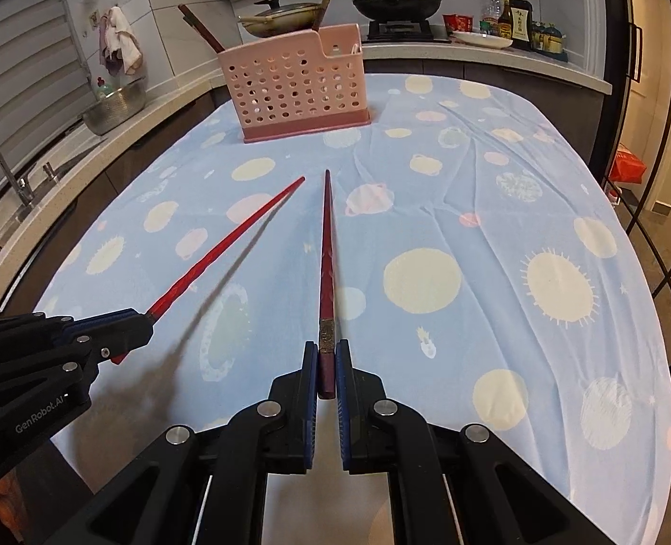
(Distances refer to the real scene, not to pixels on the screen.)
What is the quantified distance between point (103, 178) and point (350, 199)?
601 mm

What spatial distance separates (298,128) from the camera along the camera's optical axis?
0.370 metres

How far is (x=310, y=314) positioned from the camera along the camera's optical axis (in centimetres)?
18.2

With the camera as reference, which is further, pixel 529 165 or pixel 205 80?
pixel 205 80

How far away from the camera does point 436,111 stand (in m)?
0.381

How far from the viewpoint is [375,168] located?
284 mm

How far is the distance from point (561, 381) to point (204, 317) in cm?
23.4

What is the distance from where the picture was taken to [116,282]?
0.771 ft

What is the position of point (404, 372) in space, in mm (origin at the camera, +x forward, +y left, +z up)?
(149, -37, -53)

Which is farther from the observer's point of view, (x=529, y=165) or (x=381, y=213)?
(x=529, y=165)

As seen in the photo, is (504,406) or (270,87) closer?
(504,406)

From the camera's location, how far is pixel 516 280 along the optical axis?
0.575ft

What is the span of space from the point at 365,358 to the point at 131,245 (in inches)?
10.90

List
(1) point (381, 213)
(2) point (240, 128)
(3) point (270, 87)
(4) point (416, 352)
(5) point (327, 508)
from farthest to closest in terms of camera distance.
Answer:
(2) point (240, 128) > (3) point (270, 87) > (1) point (381, 213) > (4) point (416, 352) > (5) point (327, 508)

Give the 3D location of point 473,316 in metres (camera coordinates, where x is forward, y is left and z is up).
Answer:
(0.164, -0.084, -0.026)

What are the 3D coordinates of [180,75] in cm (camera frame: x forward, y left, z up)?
(77.7, 54.6, 71.3)

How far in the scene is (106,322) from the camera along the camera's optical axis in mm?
120

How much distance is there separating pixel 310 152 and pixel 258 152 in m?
0.075

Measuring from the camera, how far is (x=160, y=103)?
658mm

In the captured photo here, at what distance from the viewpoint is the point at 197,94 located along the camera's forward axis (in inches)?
28.66

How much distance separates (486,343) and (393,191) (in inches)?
6.14

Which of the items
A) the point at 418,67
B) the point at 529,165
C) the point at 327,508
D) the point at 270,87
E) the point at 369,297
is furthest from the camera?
the point at 418,67

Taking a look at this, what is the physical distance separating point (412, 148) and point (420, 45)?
59.7 centimetres
